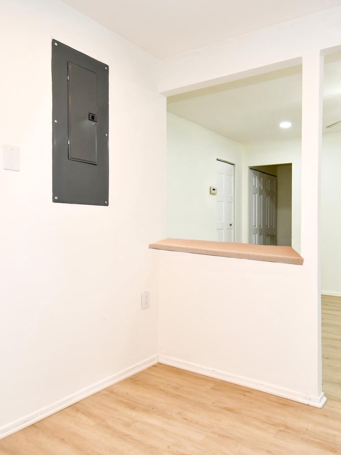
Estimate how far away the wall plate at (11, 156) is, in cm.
167.0
